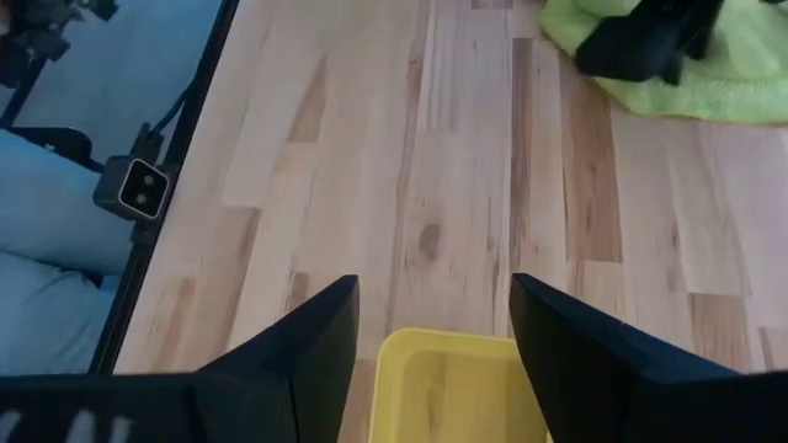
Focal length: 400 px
Relative to my gripper, is the green towel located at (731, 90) on the left or the right?
right
Given the wrist camera frame, should the end effector be moved up or down to point directly at the green towel?
up
Compute the depth of the green towel in camera coordinates.
351 millimeters
